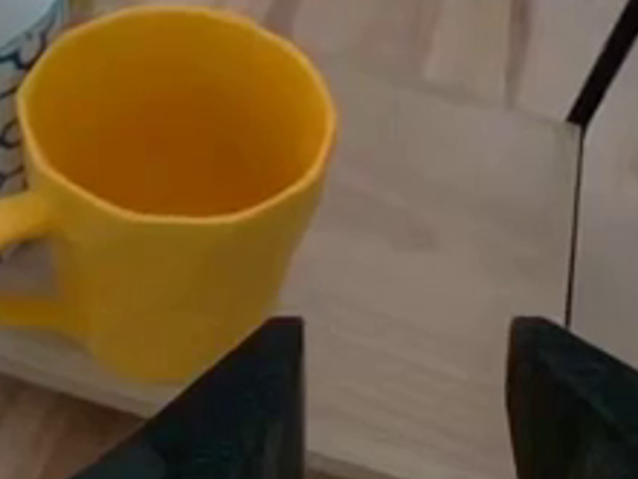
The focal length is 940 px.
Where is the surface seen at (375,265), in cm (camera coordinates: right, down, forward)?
(2.2, 1.0, 37.0)

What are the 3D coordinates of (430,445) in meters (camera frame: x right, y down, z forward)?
(0.038, 0.070, 0.323)

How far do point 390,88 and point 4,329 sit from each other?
0.675ft

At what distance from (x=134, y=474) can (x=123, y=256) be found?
0.185m

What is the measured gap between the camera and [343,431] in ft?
1.058

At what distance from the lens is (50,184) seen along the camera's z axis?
240 mm

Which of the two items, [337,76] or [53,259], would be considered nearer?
[53,259]

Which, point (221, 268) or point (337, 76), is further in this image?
point (337, 76)

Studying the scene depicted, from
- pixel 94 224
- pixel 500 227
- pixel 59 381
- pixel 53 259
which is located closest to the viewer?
pixel 94 224

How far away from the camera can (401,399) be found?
33.3 cm

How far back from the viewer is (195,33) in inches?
11.50

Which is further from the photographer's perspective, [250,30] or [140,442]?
[250,30]

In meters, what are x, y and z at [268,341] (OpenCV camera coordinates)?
(-0.005, 0.011, 0.099)

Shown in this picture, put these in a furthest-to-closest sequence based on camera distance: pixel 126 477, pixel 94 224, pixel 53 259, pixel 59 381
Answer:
1. pixel 59 381
2. pixel 53 259
3. pixel 94 224
4. pixel 126 477

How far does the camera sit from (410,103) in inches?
17.01

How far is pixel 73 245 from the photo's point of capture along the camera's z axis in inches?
10.03

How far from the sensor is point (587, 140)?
0.499 m

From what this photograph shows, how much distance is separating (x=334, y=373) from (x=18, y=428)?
11.9 cm

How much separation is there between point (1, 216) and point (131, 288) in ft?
0.130

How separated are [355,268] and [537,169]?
106 millimetres

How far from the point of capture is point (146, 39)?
11.42 inches

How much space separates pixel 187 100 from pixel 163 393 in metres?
0.099

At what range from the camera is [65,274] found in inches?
10.76
